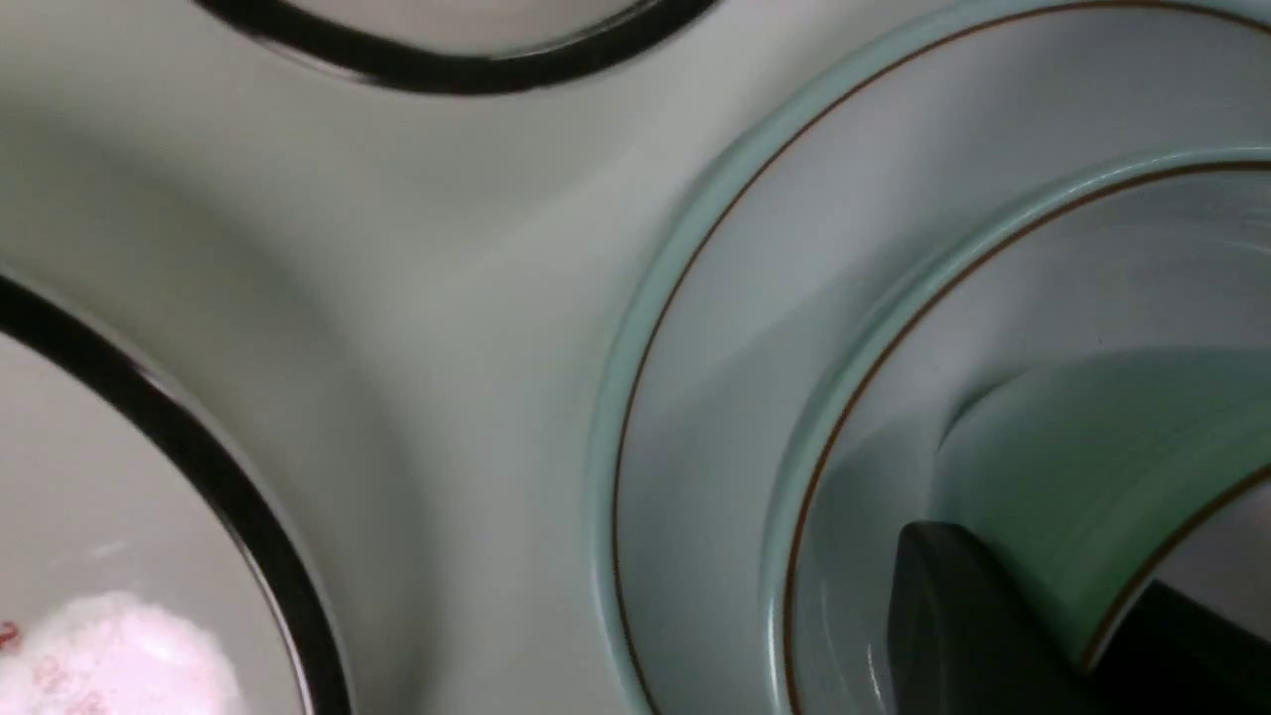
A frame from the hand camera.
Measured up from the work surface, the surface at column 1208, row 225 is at 0.000 m.
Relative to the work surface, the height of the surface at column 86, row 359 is 0.026 m.
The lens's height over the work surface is 0.158 m.
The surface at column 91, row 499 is 0.015 m above the work surface.
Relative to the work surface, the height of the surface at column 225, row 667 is 0.016 m.
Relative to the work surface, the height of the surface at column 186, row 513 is 0.020 m.
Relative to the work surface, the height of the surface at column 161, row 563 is 0.015 m.
